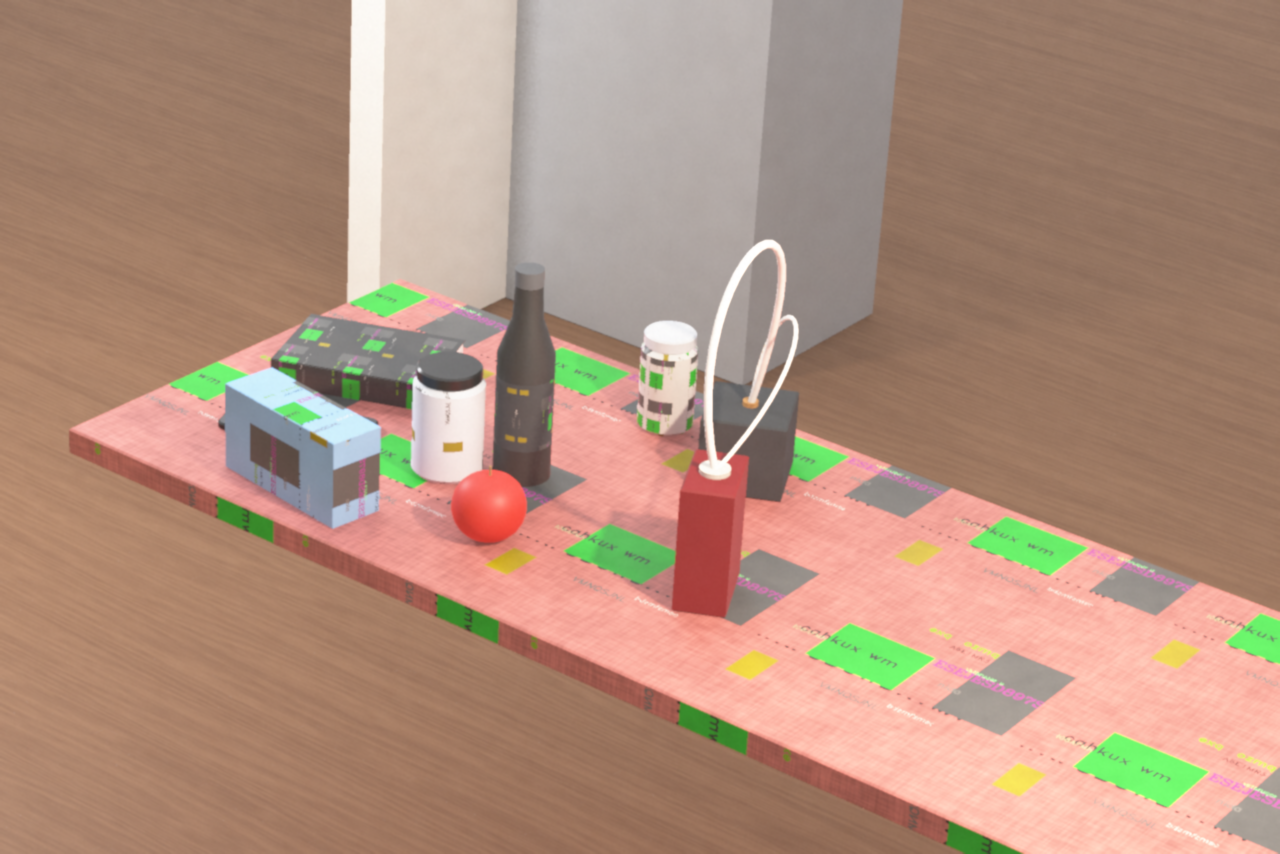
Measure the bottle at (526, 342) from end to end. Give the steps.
Physical span ≈ 23.6 cm
Opposite edges: (520, 485), (530, 262)
Span in the image = √((530 − 520)² + (485 − 262)²) = 223 px
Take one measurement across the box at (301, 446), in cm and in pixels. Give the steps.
Physical span ≈ 11.2 cm
Opposite edges: (275, 495), (328, 398)
Span in the image = √((328 − 275)² + (495 − 398)²) = 111 px
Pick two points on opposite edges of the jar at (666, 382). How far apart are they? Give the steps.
Physical span ≈ 12.2 cm
Opposite edges: (663, 436), (671, 321)
Span in the image = √((671 − 663)² + (436 − 321)²) = 115 px
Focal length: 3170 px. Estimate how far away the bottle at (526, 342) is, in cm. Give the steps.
Depth = focal length × physical span ÷ span in the image = 3170 × 23.6 ÷ 223 = 335.5 cm
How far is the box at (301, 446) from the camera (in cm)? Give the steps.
Depth = focal length × physical span ÷ span in the image = 3170 × 11.2 ÷ 111 = 319.9 cm
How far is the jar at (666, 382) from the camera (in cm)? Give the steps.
Depth = focal length × physical span ÷ span in the image = 3170 × 12.2 ÷ 115 = 336.3 cm
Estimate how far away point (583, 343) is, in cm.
499.4
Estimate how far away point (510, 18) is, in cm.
489.7
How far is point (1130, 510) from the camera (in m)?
4.595
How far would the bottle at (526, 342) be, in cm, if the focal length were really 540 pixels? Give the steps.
Depth = focal length × physical span ÷ span in the image = 540 × 23.6 ÷ 223 = 57.1 cm
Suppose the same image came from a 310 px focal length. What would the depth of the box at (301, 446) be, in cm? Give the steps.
Depth = focal length × physical span ÷ span in the image = 310 × 11.2 ÷ 111 = 31.3 cm
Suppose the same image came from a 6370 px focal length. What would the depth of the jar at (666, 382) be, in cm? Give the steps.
Depth = focal length × physical span ÷ span in the image = 6370 × 12.2 ÷ 115 = 675.8 cm
